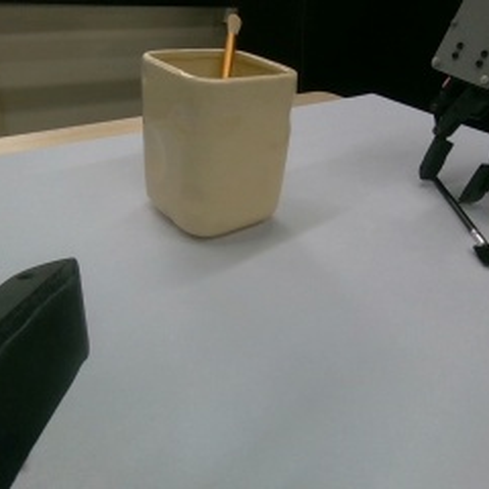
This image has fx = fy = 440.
The cream square cup at (216,119) measures 0.097 metres across.
Measured point to point, the cream square cup at (216,119) and the makeup brush at (233,23) are 0.109 metres apart.
The z-distance from the camera to the cream square cup at (216,119) is 0.255 metres.
Tip to tip, the cream square cup at (216,119) measures about 0.137 metres.
